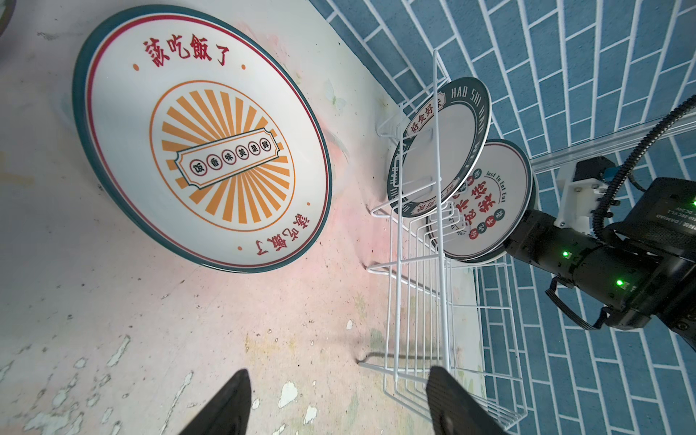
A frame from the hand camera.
* **end effector line-up move for the orange-gold plate near <203, 139> (millimetres; positive means right and up):** [-113, +65]
* **the orange-gold plate near <203, 139> depth estimate (millimetres):** 208
